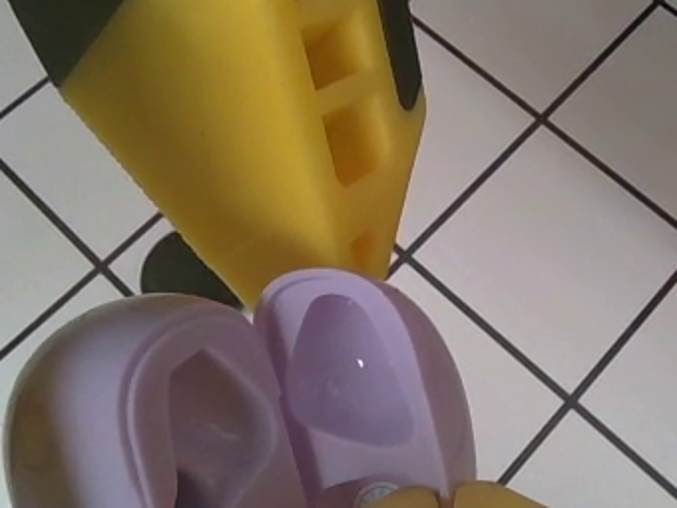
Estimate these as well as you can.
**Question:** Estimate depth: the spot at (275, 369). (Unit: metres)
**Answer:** roughly 0.093 metres

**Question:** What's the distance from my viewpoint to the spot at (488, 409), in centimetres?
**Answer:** roughly 34.0 centimetres

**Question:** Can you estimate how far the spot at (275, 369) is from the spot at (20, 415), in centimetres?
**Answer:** roughly 2.7 centimetres

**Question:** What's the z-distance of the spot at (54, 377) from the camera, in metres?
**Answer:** roughly 0.083 metres

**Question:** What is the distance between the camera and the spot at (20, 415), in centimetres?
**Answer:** roughly 8.7 centimetres

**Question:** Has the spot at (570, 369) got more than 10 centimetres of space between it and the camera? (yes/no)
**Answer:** yes

